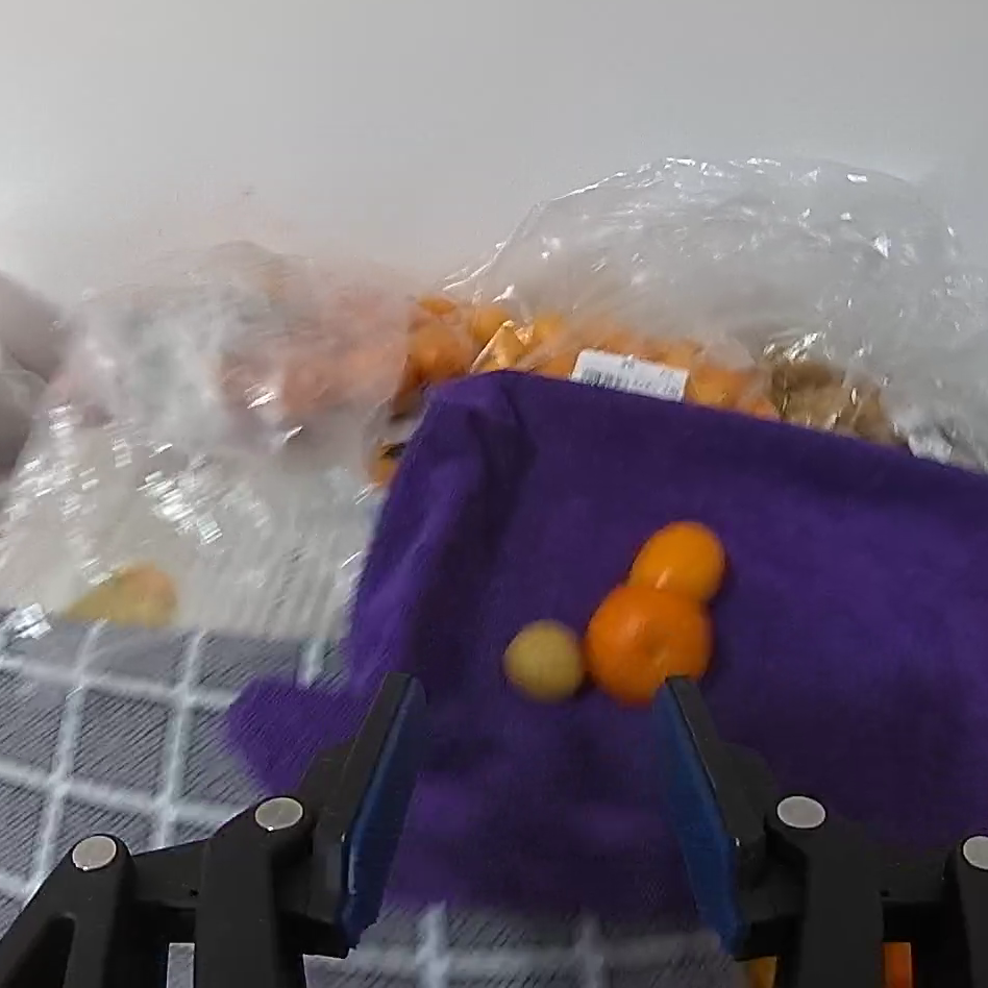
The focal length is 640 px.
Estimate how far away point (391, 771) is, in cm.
8.8
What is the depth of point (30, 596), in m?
0.20
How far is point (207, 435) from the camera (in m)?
0.24
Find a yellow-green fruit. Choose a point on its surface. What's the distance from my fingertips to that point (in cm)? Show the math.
Where the fingertips would meet: pixel (537, 694), depth ≈ 13.1 cm
Yellow-green fruit: pixel (545, 660), depth ≈ 19.5 cm
Forward = object depth - fingertip depth = 19.5 - 13.1 = 6.4 cm
Right of the fingertips ≈ 0.2 cm
Down from the fingertips ≈ 0.6 cm
Total distance = √(forward² + right² + down²) = √(6.4² + 0.2² + 0.6²) = 6.4 cm
